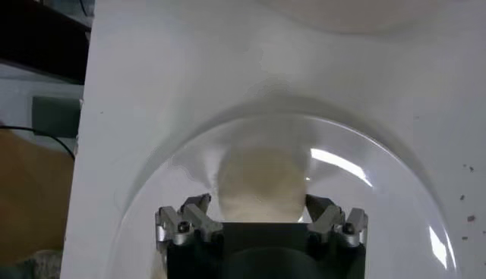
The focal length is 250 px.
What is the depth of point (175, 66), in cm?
25.3
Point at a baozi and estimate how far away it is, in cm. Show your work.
Position in the image: (262, 178)
Edge pixels: (216, 183), (306, 183)
Size in pixels = 306 − 216 = 90 px
Physical size ≈ 8.5 cm
Distance from the camera = focal length × physical size / size in pixels = 250 × 8.5 / 90 = 23.6 cm
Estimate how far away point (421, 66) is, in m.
0.249
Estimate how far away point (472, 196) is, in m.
0.244
